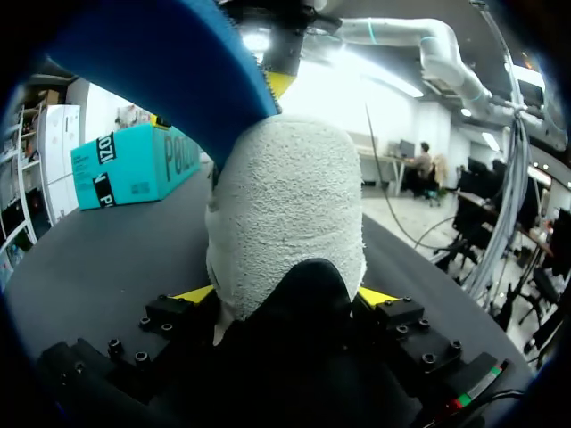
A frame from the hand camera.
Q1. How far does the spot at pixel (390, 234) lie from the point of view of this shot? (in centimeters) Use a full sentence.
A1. The distance between the camera and the spot at pixel (390, 234) comes out to 24 centimeters.

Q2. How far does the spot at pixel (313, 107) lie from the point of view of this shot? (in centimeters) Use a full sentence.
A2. The distance between the camera and the spot at pixel (313, 107) comes out to 289 centimeters.

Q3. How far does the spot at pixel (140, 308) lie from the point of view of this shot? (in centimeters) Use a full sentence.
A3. The distance between the camera and the spot at pixel (140, 308) comes out to 10 centimeters.

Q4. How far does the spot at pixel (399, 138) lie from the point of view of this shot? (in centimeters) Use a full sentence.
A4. The distance between the camera and the spot at pixel (399, 138) comes out to 354 centimeters.

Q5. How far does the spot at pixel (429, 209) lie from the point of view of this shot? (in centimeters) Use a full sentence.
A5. The distance between the camera and the spot at pixel (429, 209) comes out to 274 centimeters.

